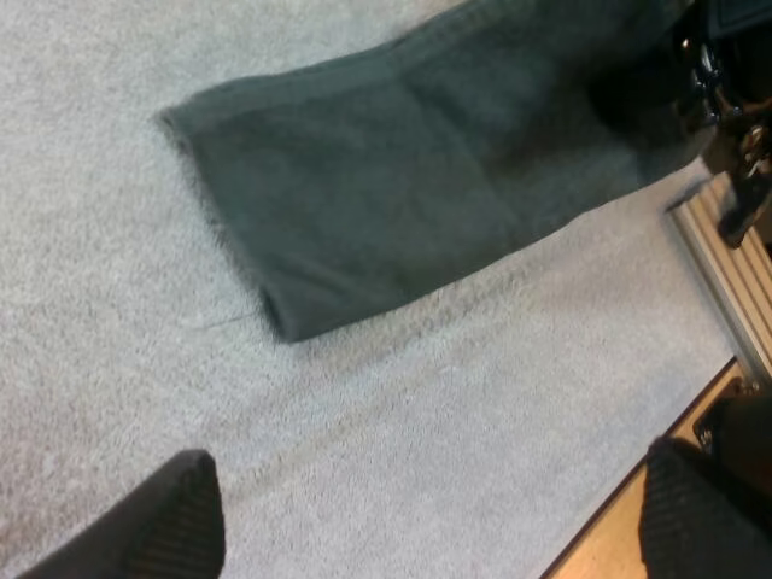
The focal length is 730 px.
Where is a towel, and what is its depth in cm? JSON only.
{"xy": [386, 180], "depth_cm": 40.2}
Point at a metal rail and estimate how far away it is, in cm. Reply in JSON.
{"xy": [724, 265], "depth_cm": 55.1}
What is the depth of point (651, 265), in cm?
52.9
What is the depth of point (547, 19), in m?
0.470
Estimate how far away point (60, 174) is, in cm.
30.9
